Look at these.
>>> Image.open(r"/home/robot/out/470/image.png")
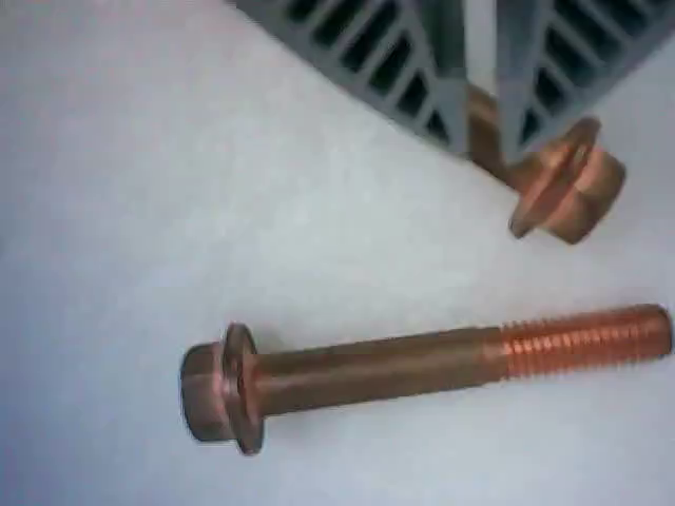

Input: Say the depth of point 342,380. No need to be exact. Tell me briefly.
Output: Roughly 14 cm from the viewpoint.
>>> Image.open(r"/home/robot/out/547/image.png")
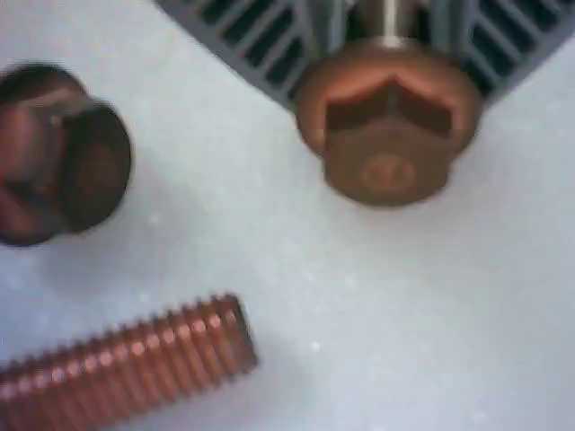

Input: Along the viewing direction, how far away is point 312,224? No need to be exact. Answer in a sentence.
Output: That's 13 cm.
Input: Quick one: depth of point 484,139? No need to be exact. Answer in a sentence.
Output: That's 13 cm.
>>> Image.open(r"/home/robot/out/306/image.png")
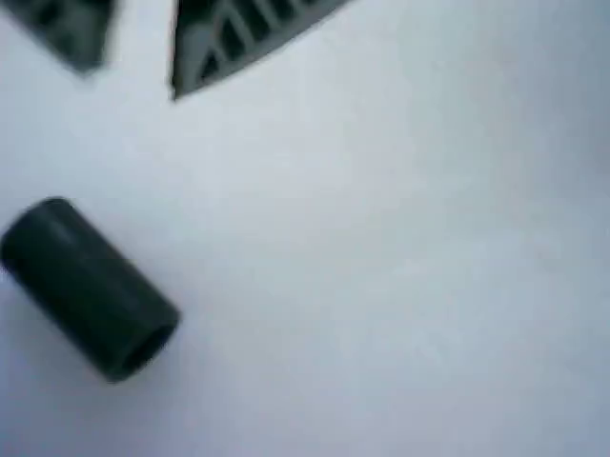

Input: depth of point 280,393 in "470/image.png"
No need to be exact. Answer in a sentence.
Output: It's about 14 cm away.
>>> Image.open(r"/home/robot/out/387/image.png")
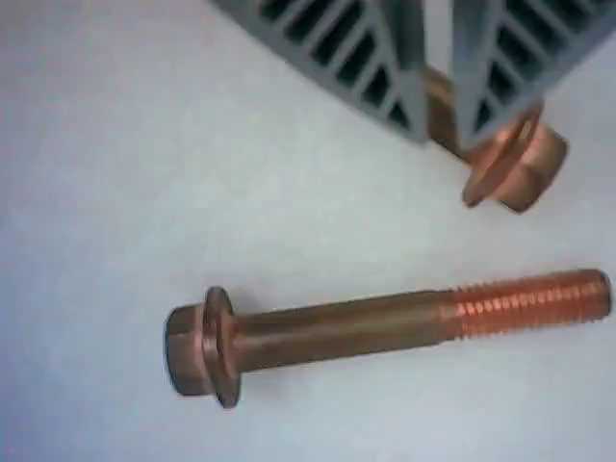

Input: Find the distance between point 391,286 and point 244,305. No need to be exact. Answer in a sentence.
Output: That's roughly 6 cm.
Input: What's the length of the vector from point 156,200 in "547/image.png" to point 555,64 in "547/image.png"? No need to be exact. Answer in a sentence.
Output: The distance is about 12 cm.
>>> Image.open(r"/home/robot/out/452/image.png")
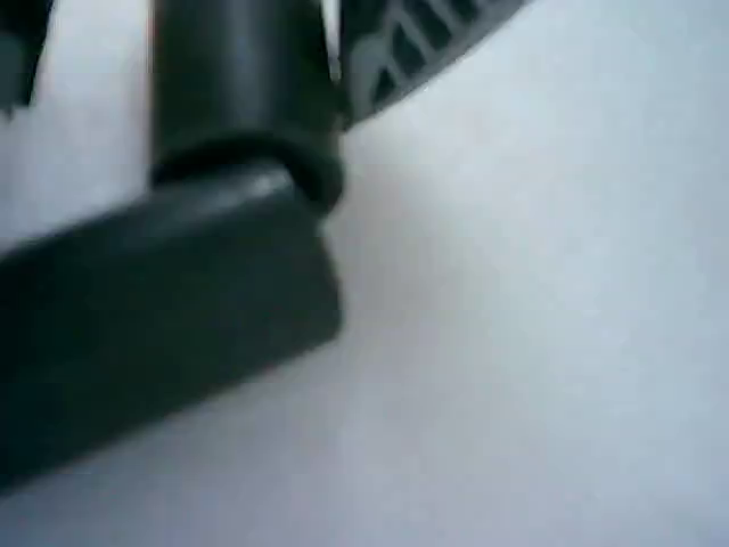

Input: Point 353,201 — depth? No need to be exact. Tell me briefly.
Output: Around 13 cm.
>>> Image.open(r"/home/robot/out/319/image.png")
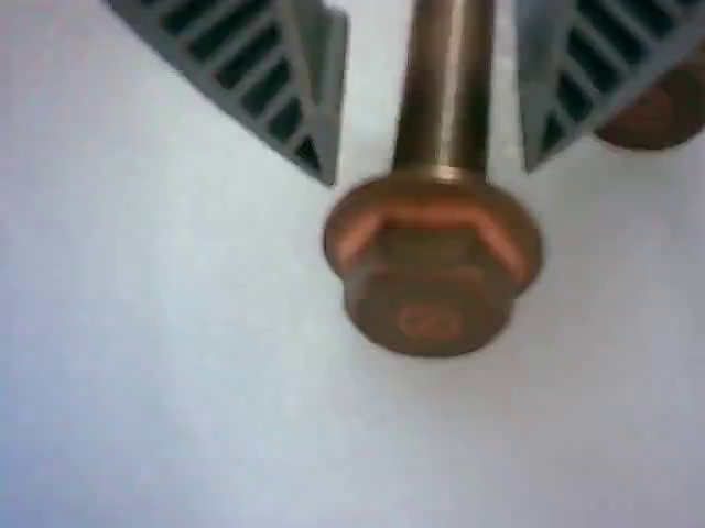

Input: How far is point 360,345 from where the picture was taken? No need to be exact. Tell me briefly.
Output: 16 cm or so.
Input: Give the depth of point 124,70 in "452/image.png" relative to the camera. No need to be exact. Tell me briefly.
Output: 12 cm or so.
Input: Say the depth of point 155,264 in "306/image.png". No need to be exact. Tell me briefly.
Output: Approximately 21 cm.
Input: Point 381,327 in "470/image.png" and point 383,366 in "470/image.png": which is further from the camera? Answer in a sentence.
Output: My answer is point 381,327 in "470/image.png".
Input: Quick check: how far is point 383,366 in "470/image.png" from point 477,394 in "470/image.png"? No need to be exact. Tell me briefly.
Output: Somewhere around 4 cm.
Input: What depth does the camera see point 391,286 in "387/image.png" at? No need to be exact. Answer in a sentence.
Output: It's 18 cm away.
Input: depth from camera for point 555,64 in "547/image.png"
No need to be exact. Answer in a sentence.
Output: The depth is 12 cm.
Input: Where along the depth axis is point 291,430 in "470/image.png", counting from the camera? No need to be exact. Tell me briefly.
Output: 16 cm from the camera.
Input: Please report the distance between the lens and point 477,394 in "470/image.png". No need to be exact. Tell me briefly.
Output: Close to 16 cm.
